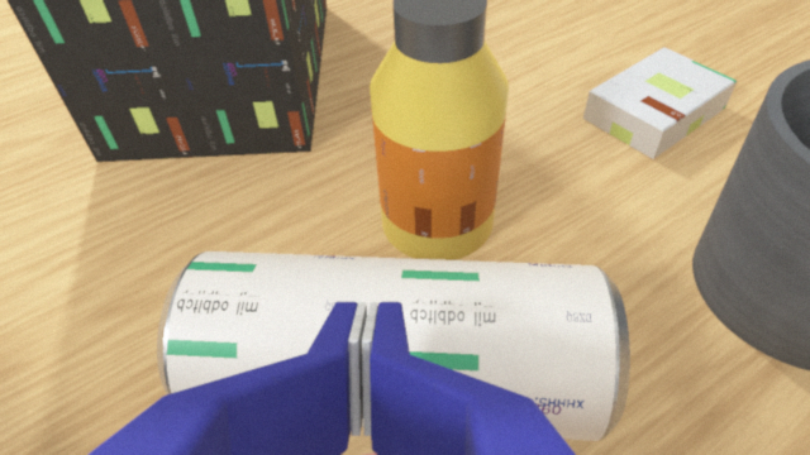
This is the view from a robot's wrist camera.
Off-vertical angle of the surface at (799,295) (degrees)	2°
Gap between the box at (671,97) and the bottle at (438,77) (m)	0.08 meters
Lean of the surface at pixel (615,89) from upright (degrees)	90°
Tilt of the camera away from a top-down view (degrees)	43°
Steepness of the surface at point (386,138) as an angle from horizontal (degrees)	90°
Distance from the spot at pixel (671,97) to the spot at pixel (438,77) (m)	0.15 meters
